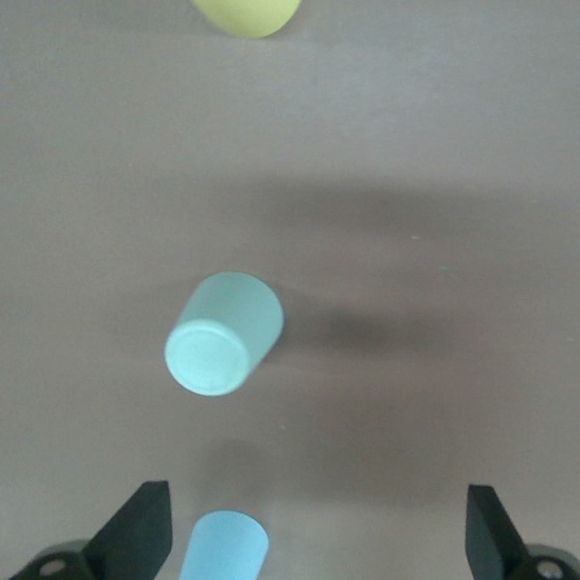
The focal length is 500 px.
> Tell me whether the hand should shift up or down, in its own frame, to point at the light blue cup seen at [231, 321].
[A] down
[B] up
[B]
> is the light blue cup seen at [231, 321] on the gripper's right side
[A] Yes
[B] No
[B]
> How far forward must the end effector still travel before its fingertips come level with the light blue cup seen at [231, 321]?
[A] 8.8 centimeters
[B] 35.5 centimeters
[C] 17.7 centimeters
[C]
